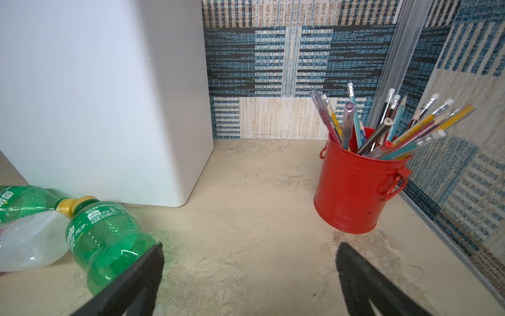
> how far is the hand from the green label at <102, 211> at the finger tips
roughly 8.0 inches
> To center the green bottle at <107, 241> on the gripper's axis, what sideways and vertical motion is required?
5.6 inches left / 2.6 inches down
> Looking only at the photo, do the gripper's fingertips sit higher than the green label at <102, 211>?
no
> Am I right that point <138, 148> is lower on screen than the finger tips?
no
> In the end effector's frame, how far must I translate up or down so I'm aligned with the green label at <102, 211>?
2.3 inches down
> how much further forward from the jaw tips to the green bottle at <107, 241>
roughly 2.5 inches
